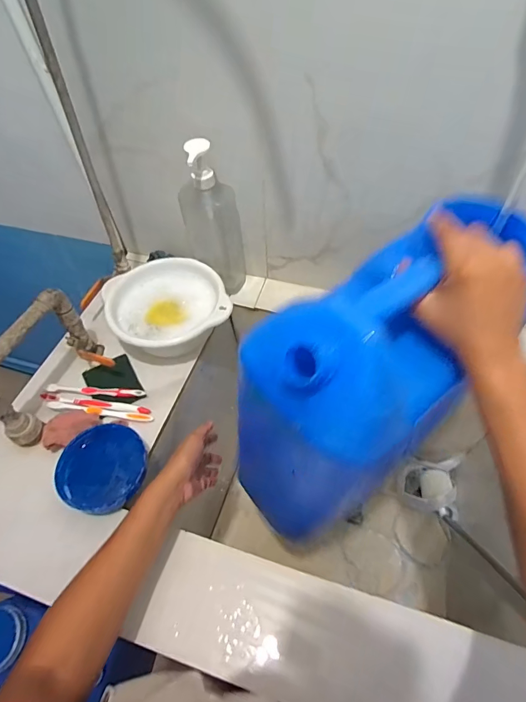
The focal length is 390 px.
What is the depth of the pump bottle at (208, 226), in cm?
68.7
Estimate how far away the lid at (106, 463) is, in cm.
56.3
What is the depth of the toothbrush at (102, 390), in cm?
65.8
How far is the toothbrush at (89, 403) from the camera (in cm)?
64.5
